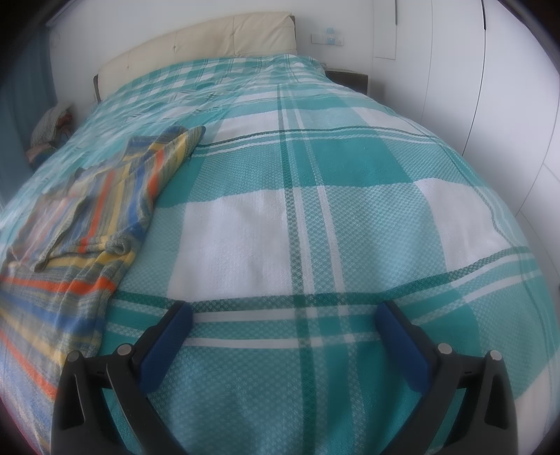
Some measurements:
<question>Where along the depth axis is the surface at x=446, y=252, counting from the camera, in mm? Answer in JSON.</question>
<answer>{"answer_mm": 100}</answer>
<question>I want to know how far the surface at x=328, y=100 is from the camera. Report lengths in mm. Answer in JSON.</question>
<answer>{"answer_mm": 277}</answer>
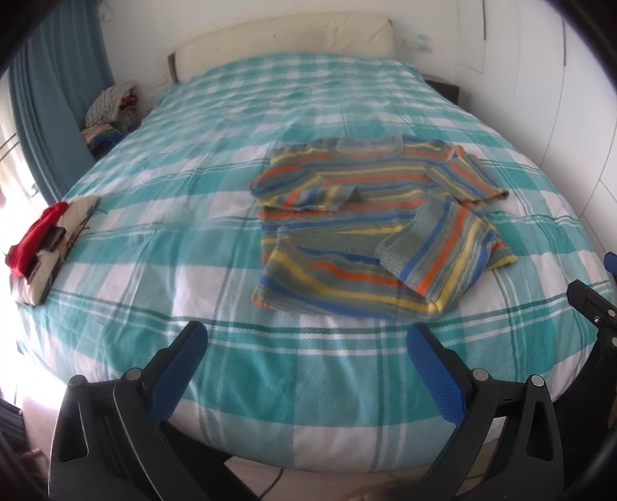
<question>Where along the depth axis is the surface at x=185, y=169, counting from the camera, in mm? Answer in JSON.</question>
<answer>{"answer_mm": 492}</answer>
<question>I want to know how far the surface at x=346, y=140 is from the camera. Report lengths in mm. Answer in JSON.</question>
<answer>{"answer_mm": 474}</answer>
